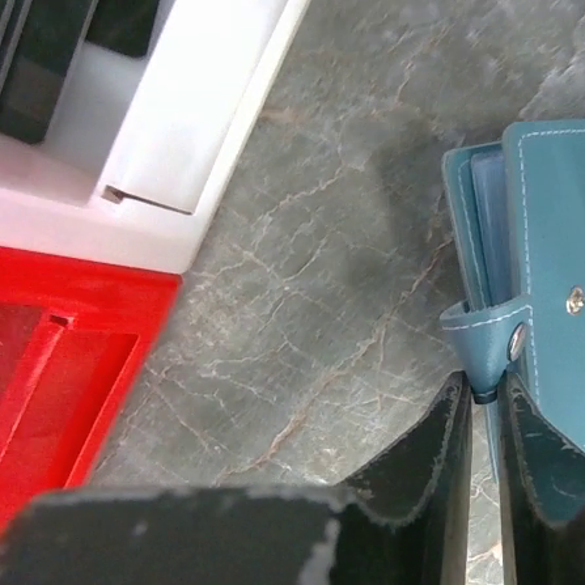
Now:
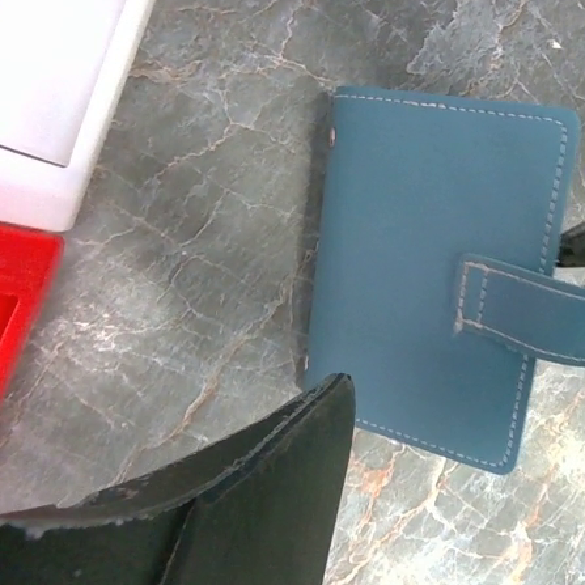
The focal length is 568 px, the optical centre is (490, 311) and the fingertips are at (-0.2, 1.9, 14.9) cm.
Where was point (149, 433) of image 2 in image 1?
[238, 458]
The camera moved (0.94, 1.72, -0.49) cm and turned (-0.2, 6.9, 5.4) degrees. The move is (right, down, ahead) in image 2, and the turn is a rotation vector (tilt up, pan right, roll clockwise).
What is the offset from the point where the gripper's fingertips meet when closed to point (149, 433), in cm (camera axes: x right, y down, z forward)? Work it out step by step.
Match in image 1: (238, 458)
Lens distortion: small
Corrected for the turn = (238, 458) rotated by (0.2, -6.9, -5.4) degrees = (168, 493)
Shift in y = 493 - 433 = 60 px
Pixels from centre = 493 - 311 = 182 px
Depth = (focal length * move down - pixels from centre * move ahead) / shift = (568 * 1.72 - 182 * (-0.49)) / 60 = (976.96 - (-89.18)) / 60 = 1066.14 / 60 = 17.8 cm
Right of the camera = (x - centre x) * depth / focal length = (149 - 490) * 17.8 / 568 = -10.7 cm
Down from the camera = (y - centre y) * depth / focal length = (433 - 311) * 17.8 / 568 = 3.8 cm
From the fingertips = (right, down, depth) - fingertips = (-10.7, 3.8, 17.8) - (-0.2, 1.9, 14.9) = (-10.5, 1.9, 2.9) cm
Would closing now pinch that exact spot? no
